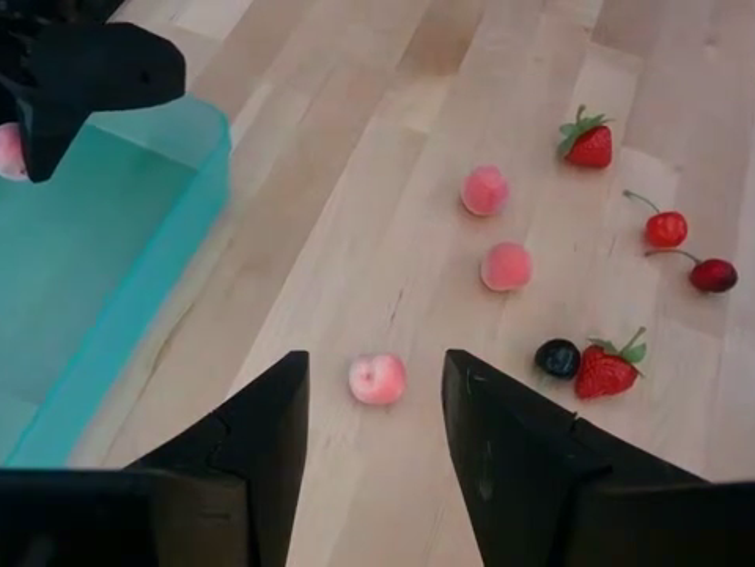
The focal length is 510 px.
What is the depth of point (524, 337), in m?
0.33
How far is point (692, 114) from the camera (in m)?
0.41
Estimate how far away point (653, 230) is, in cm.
35.4
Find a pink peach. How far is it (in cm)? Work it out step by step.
Location: (379, 378)
Opposite edges: (348, 380), (406, 380)
Size in the image = 406 - 348 = 58 px
Real size ≈ 3.4 cm
Distance from the camera = focal length × real size / size in the image = 510 × 3.4 / 58 = 29.9 cm
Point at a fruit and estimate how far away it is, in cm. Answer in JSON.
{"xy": [5, 150], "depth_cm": 28.9}
